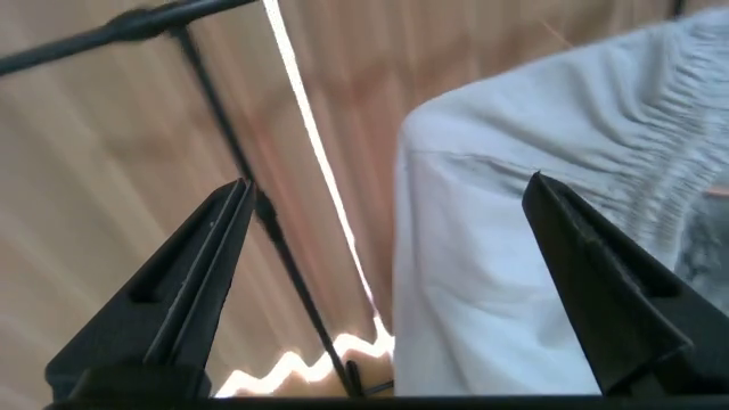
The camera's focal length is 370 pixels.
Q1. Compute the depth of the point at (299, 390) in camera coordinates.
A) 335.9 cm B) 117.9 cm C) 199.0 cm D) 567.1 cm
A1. B)

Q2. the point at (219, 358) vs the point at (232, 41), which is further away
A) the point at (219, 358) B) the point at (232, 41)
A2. A)

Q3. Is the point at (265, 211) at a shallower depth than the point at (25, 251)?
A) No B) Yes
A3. B)

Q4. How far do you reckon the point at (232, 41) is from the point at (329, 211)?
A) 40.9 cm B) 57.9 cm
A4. A)

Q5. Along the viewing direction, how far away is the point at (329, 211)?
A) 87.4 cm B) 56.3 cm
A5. A)

